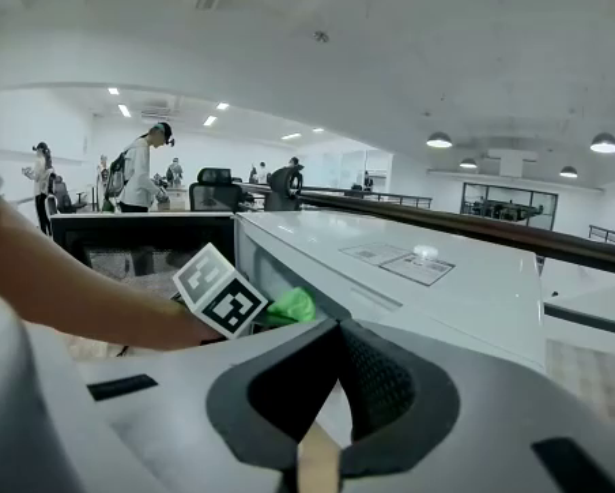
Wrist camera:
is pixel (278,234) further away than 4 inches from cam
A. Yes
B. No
A
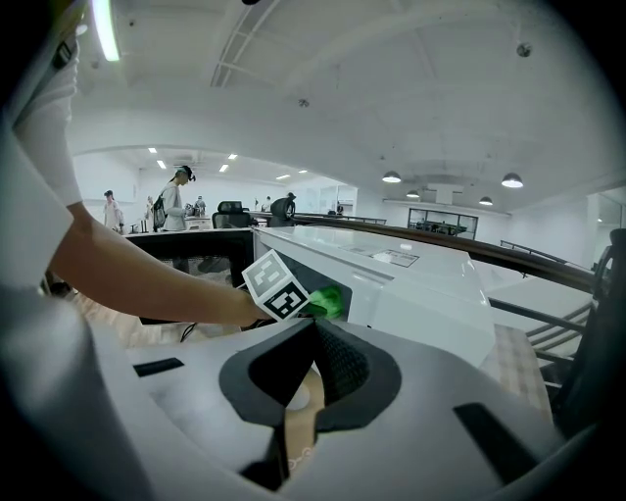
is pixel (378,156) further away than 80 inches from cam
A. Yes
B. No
A
